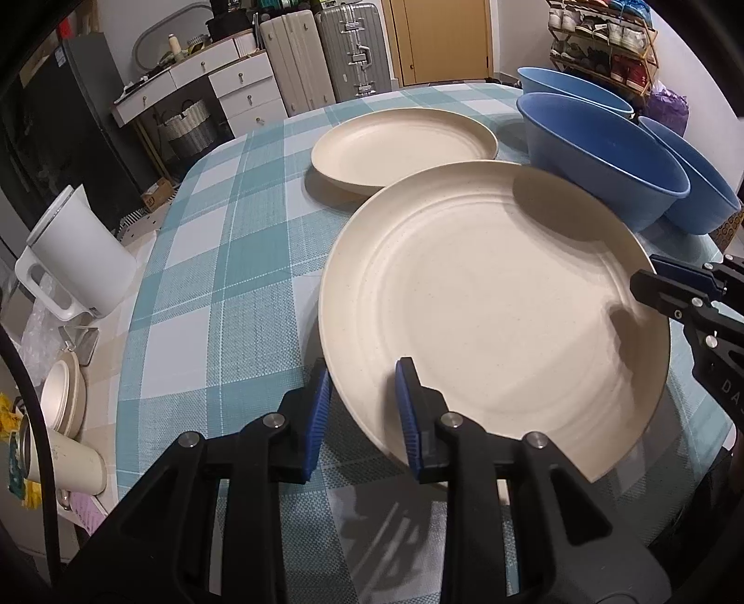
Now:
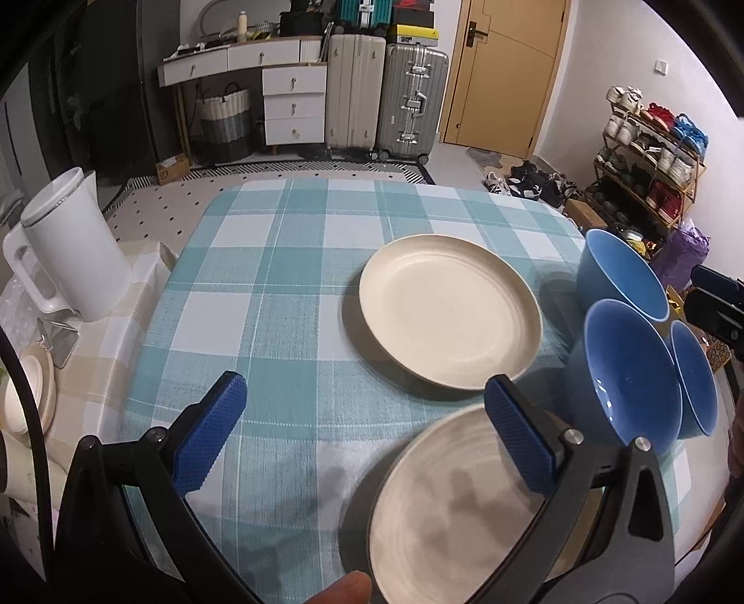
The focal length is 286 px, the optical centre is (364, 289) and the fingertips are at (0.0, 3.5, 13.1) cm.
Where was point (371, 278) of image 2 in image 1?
[323, 156]
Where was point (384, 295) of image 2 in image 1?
[339, 164]
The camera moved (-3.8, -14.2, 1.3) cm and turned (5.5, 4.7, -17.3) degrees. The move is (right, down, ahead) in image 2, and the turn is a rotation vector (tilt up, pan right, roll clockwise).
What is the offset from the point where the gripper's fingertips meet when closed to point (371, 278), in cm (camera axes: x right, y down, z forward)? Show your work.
Match in image 1: (323, 156)
Lens distortion: too large to triangulate
Estimated depth ≈ 33.1 cm
Right of the camera = (x - centre x) * depth / focal length = (371 - 364) * 33.1 / 286 = 0.8 cm
Down from the camera = (y - centre y) * depth / focal length = (278 - 289) * 33.1 / 286 = -1.3 cm
From the fingertips = (right, down, depth) - fingertips = (0.8, -1.3, 33.1) - (0.0, 3.5, 13.1) = (0.8, -4.8, 20.0) cm
Between the fingers? no
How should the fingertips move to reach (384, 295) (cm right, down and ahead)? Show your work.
Match in image 1: (339, 164)
Lens distortion: too large to triangulate
Estimated depth ≈ 33.5 cm
Right of the camera = (x - centre x) * depth / focal length = (384 - 364) * 33.5 / 286 = 2.3 cm
Down from the camera = (y - centre y) * depth / focal length = (295 - 289) * 33.5 / 286 = 0.7 cm
From the fingertips = (right, down, depth) - fingertips = (2.3, 0.7, 33.5) - (0.0, 3.5, 13.1) = (2.3, -2.8, 20.4) cm
Between the fingers? no
